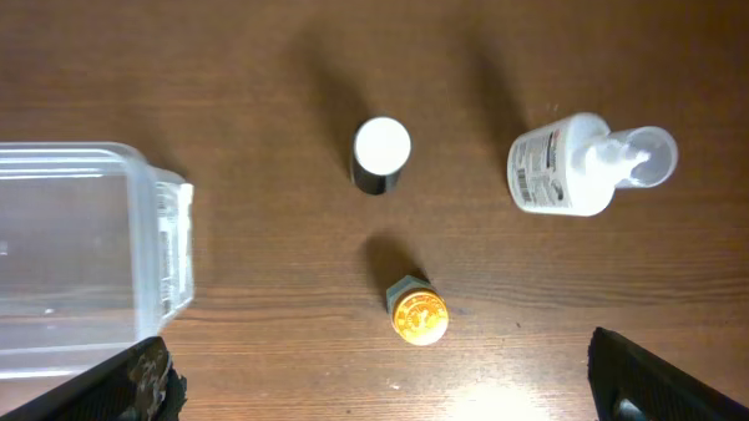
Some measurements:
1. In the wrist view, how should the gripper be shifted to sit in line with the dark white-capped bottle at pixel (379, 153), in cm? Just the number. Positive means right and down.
+0.8, -0.8
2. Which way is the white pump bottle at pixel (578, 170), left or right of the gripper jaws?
right
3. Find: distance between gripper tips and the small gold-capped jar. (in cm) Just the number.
19.6
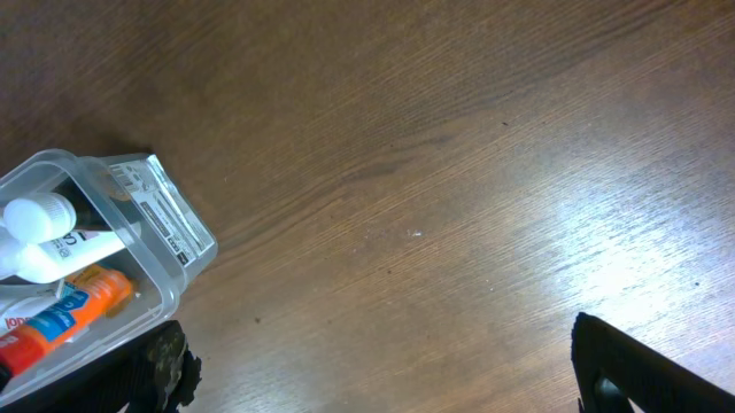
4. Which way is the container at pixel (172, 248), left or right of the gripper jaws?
left
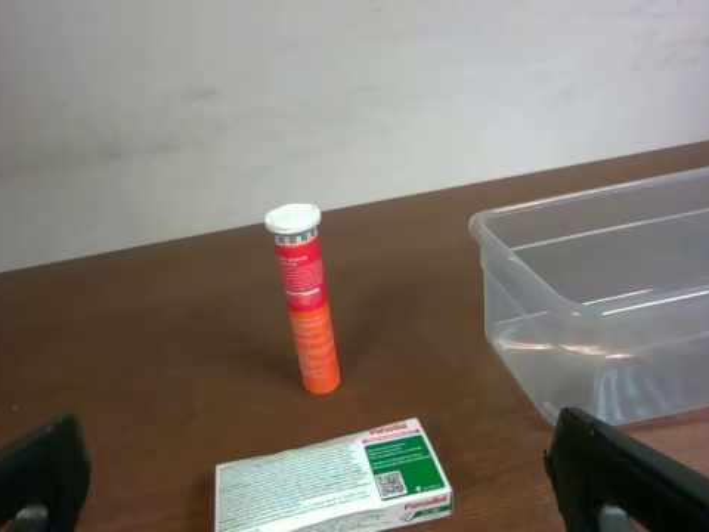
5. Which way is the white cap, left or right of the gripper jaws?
left
